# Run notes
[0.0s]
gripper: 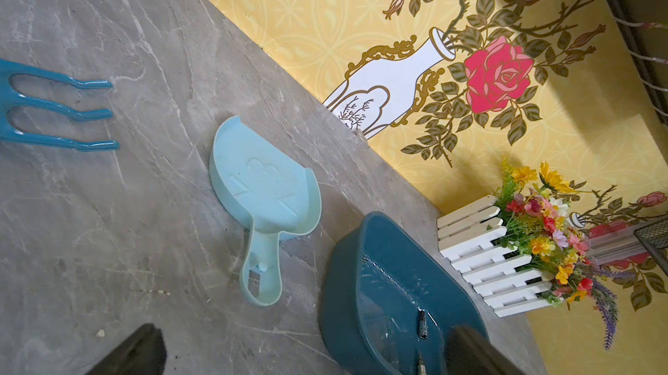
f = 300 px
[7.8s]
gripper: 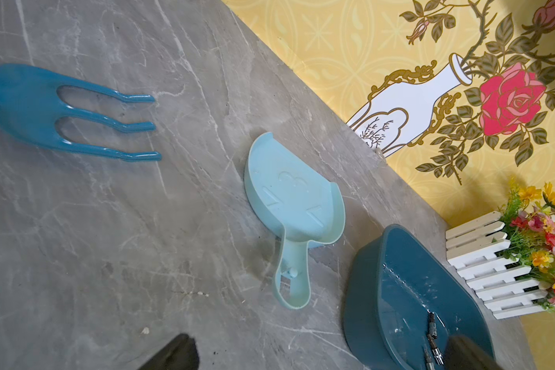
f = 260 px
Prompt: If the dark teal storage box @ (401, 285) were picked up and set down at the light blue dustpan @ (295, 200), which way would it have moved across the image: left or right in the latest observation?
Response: left

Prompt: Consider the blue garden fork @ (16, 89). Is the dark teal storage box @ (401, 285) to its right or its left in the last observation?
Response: right

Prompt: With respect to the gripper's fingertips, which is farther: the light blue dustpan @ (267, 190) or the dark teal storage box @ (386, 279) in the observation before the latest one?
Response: dark teal storage box

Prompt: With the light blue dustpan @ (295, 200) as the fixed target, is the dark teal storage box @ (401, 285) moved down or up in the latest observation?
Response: up

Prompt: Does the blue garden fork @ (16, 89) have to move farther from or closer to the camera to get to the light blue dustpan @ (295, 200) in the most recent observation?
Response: farther

